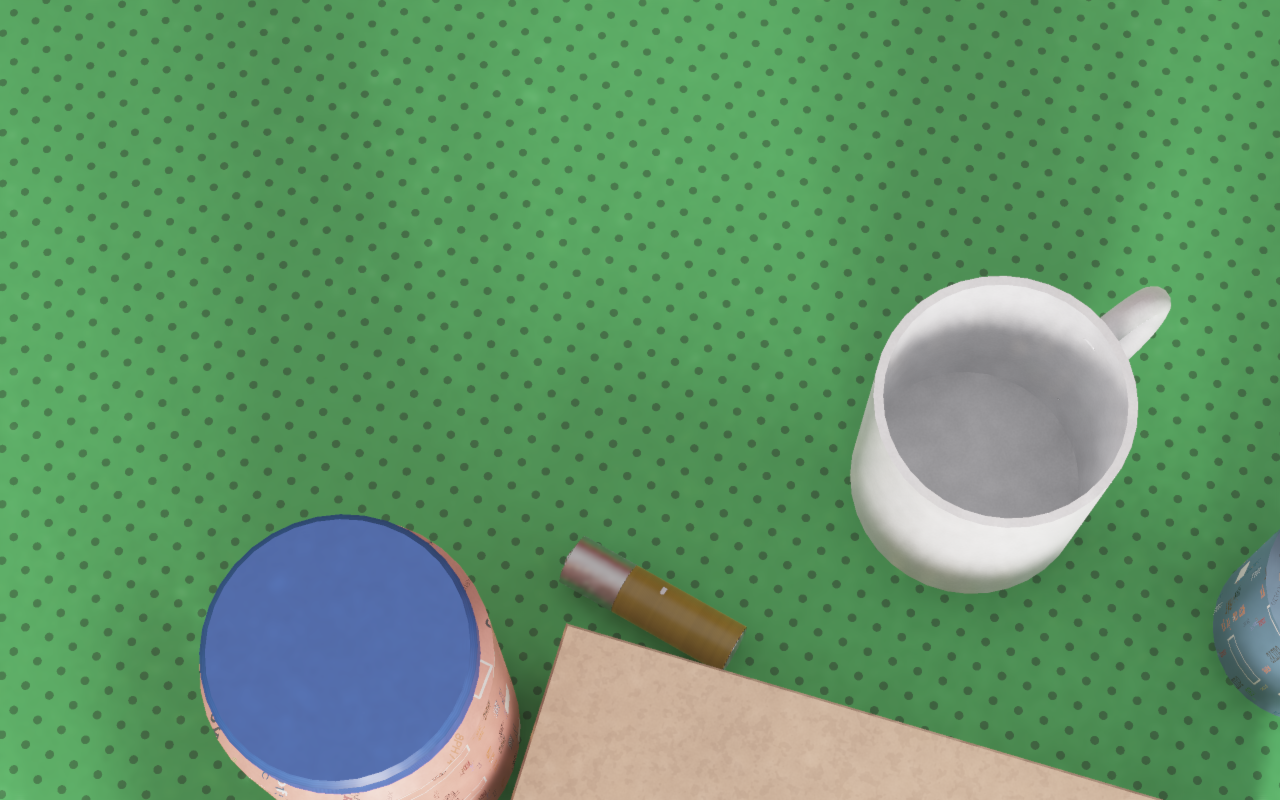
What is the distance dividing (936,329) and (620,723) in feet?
0.56

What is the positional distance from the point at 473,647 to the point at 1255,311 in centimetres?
34.3

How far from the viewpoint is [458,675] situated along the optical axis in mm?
639

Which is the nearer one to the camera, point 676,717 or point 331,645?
point 331,645

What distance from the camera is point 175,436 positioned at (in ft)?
2.69

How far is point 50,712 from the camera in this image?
789 millimetres

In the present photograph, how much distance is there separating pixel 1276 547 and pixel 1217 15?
0.787 ft

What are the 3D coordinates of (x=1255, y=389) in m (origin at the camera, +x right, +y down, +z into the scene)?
(0.221, -0.004, 0.820)

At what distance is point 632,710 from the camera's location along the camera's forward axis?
2.362 ft

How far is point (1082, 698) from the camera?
78.7 cm

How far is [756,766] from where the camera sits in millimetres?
714

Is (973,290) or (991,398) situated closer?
(973,290)

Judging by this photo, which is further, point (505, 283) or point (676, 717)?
point (505, 283)

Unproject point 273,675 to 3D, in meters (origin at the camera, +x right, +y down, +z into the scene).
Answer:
(-0.103, 0.077, 0.640)

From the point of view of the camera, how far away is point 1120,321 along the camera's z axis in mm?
740

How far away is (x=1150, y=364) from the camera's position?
0.82 meters

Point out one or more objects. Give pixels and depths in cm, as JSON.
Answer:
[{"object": "battery", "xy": [652, 603], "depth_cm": 78.0}, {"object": "mug", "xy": [996, 428], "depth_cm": 81.2}]

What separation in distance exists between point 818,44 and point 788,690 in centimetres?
26.7
